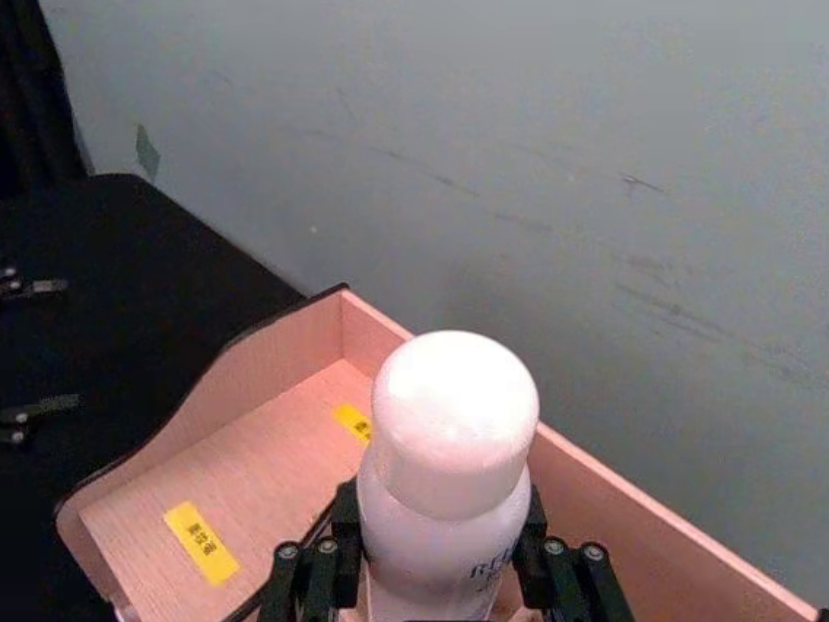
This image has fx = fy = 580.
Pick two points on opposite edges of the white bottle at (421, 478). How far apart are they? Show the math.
Physical span ≈ 4.0 cm
Opposite edges: (360, 472), (529, 490)
Span in pixels = √((529 - 360)² + (490 - 472)²) = 170 px
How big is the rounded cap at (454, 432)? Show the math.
Physical span ≈ 3.9 cm
Opposite edges: (452, 519), (457, 332)
Span in pixels = √((457 - 452)² + (519 - 332)²) = 187 px
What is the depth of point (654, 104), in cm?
26.3
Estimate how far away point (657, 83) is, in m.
0.26
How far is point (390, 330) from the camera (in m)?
0.32
